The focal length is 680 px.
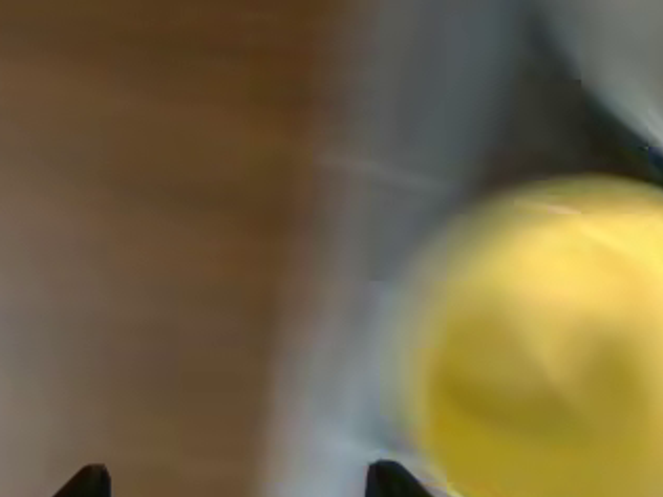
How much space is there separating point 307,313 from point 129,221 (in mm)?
85

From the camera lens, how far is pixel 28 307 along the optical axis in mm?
290

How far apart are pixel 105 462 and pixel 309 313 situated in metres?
0.121

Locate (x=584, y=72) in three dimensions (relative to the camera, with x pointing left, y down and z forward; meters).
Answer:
(-0.094, -0.066, 0.270)

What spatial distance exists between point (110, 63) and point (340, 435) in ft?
0.613

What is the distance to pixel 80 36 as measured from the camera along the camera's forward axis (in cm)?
26.3

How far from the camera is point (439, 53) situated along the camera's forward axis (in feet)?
0.880

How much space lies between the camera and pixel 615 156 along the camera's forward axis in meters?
0.278

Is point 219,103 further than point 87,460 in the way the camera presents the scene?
No

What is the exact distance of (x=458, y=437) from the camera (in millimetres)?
285

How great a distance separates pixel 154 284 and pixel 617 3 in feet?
0.685

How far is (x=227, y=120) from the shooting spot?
272 millimetres

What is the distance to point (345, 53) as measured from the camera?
26.7 cm

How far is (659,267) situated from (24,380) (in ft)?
0.897

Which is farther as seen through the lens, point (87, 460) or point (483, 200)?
point (87, 460)

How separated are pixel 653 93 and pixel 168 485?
261 mm

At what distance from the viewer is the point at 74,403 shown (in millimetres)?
301

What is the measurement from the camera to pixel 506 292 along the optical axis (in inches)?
11.38

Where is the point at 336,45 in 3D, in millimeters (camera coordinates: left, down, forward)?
(-1, -79, 267)

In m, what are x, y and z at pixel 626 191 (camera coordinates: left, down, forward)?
(-0.111, -0.022, 0.276)
